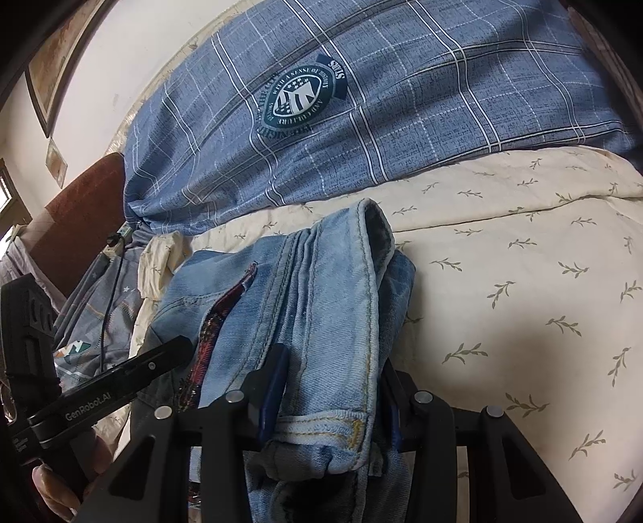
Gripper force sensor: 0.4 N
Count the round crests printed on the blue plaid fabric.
There is one round crest on the plaid fabric.
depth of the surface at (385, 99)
235 mm
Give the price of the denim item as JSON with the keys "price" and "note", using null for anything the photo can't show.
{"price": null, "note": "The photo can't show what the denim item cost."}
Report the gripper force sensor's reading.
0.4 N
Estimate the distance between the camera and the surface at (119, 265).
419 mm
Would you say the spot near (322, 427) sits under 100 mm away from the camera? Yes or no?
Yes
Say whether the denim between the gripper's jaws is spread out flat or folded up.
folded up
